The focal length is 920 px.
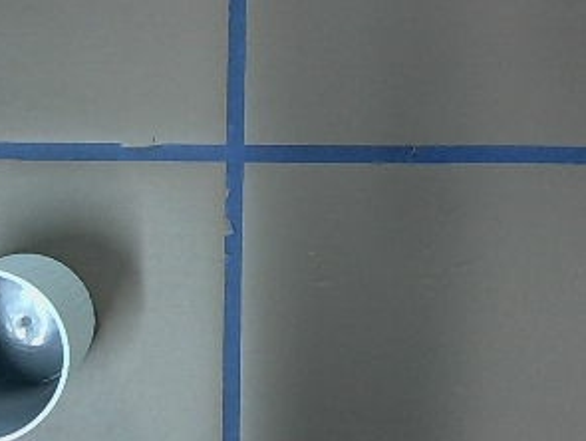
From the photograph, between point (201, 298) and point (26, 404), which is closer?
point (26, 404)

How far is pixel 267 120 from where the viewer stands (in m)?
0.519

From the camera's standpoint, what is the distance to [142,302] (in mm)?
522

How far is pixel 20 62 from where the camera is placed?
508mm

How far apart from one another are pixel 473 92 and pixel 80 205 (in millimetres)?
231

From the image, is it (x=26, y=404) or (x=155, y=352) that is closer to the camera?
(x=26, y=404)

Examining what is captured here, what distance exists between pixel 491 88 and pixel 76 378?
0.944 feet

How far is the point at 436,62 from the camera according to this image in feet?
1.712

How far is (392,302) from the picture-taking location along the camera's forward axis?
531 mm

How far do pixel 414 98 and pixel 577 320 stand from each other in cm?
15.8

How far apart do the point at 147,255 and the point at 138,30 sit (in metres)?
0.127

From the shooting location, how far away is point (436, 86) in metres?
0.523

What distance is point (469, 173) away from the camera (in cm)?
52.8

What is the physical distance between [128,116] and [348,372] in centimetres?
19.2

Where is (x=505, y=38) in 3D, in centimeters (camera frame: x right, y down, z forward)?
(12.0, -10.3, 52.3)

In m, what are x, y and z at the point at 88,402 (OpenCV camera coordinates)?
(-0.117, 0.104, 0.525)

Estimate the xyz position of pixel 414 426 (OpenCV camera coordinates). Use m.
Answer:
(0.069, 0.118, 0.537)

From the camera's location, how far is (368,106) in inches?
20.52

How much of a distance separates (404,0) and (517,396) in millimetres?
235

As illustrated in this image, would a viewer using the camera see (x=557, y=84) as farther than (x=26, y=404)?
Yes

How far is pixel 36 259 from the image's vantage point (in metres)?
0.498
